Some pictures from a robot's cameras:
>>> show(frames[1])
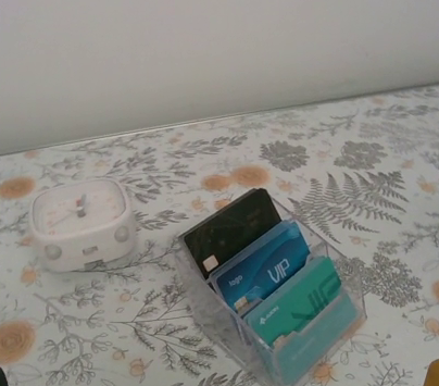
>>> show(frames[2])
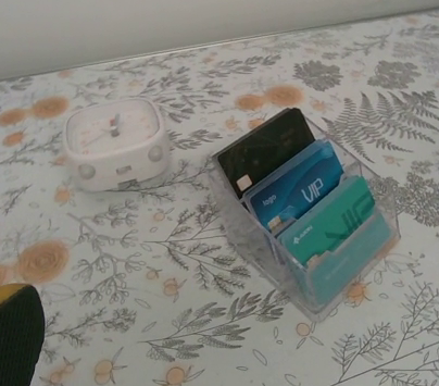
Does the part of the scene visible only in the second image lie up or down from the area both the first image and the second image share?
down

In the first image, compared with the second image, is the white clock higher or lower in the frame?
lower

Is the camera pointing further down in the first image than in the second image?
no

